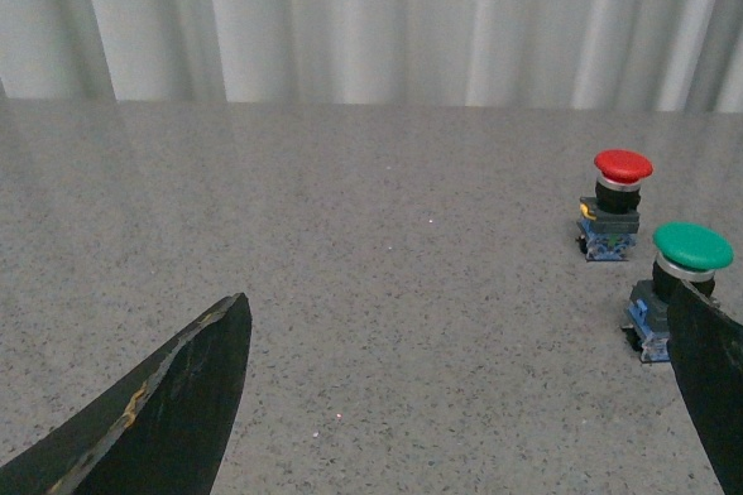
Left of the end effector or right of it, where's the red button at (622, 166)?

right

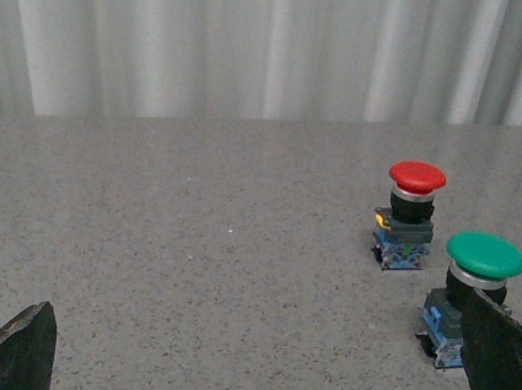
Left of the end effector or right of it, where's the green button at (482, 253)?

right

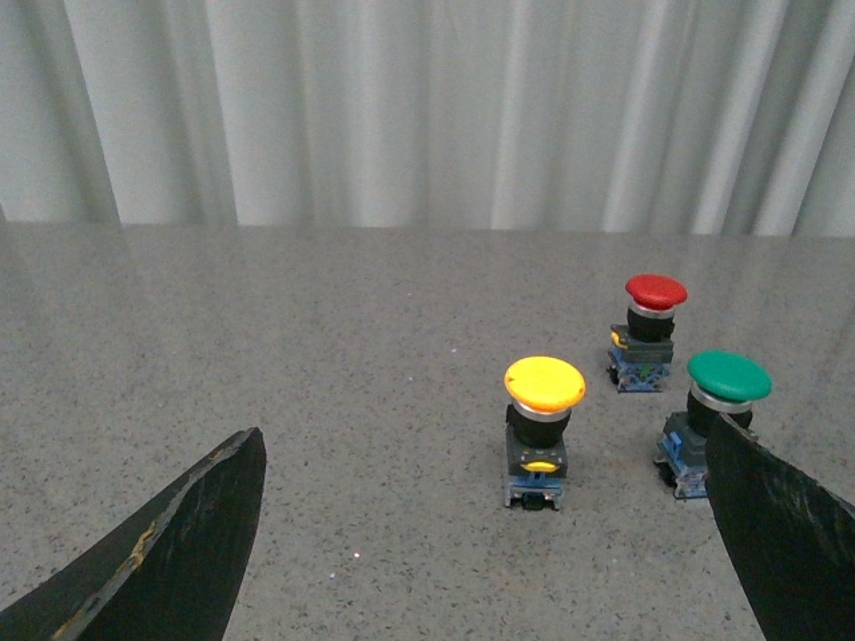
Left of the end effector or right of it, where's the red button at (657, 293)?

right

